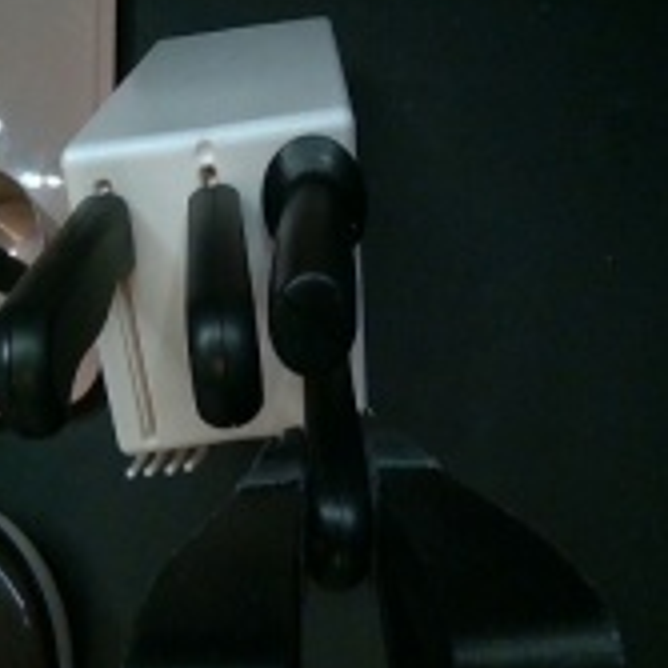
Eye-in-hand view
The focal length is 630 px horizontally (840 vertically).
Prompt: At what distance from the camera does the point at <150, 162> appear?
Response: 5.9 inches

Prompt: Quick check: how far is the point at <426, 378> from the point at <402, 206>?
Response: 2.4 inches

Prompt: Has the point at <414, 490> got more than 2 inches of space between it and the camera? Answer yes or no.
Response: yes

Prompt: The point at <402, 206> is less than 6 inches from camera, true? Answer yes or no.
Response: no

Prompt: Could you estimate how far the point at <426, 378> is from the camera?
Response: 11.0 inches

Prompt: Could you work out the distance between the point at <414, 490> and the point at <450, 402>?
Response: 6.9 inches

Prompt: Give the 3D distance separating the point at <658, 50> and the point at <386, 358>.
Response: 6.4 inches

Prompt: Camera-to-point at <386, 358> range?
Response: 11.1 inches

